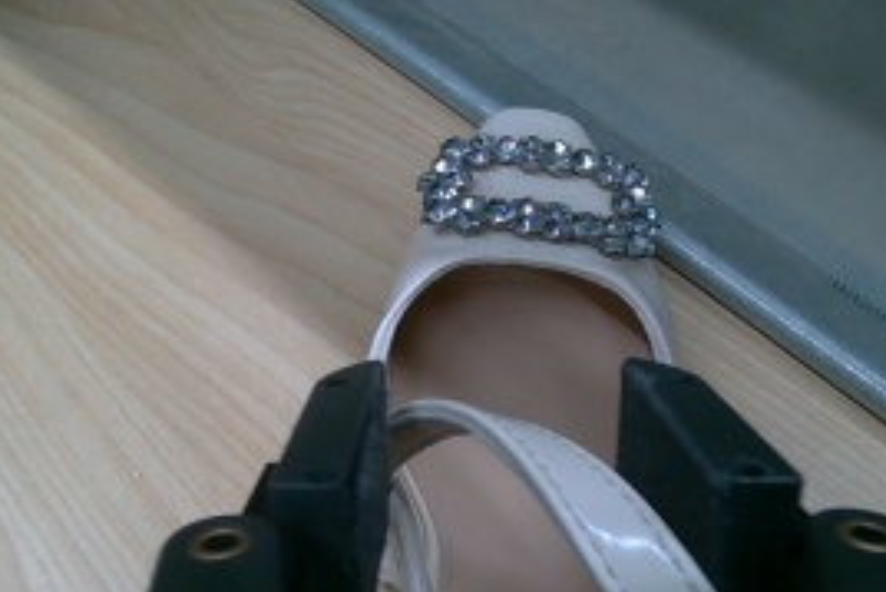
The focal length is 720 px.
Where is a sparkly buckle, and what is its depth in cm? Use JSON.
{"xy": [457, 210], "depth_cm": 16.6}
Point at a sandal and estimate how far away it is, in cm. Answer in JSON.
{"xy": [537, 550], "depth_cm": 17.8}
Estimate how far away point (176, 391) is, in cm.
19.7
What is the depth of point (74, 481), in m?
0.186
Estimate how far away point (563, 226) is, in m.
0.166
